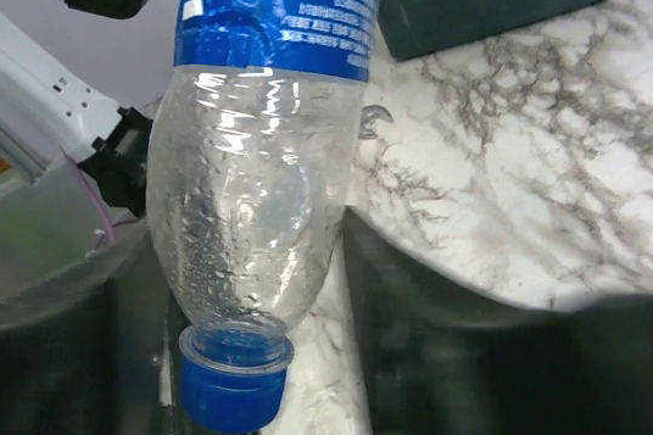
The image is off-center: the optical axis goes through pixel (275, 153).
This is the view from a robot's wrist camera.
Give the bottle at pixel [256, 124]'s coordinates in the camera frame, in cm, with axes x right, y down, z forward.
(-0.4, -0.6, 10.9)
